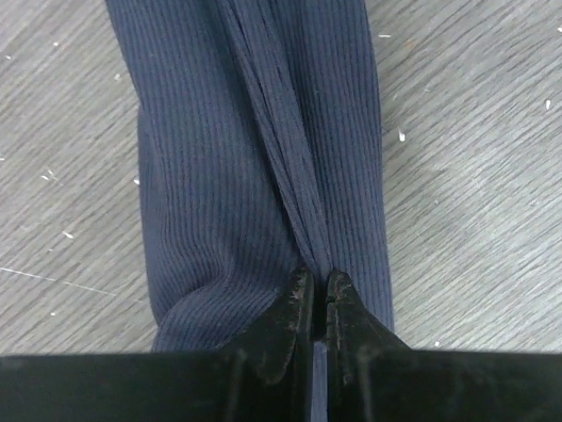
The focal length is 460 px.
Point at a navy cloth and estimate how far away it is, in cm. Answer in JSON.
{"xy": [245, 43], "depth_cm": 13.9}
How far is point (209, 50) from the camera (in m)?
0.139
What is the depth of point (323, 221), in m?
0.141
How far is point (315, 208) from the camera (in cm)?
14.1
